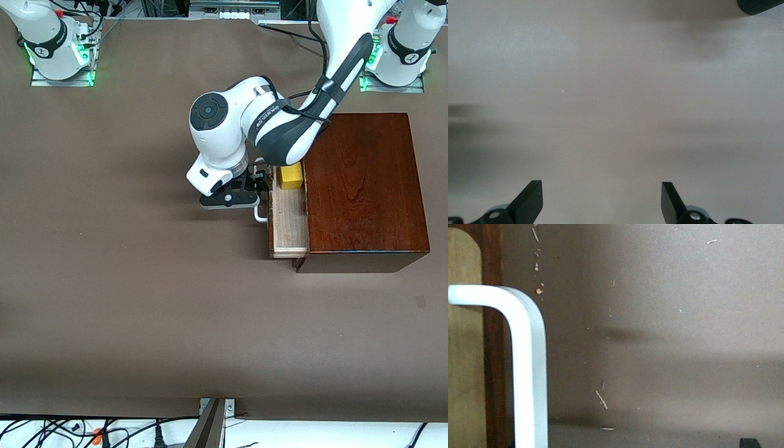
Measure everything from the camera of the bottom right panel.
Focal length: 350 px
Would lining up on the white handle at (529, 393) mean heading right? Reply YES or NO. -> NO.
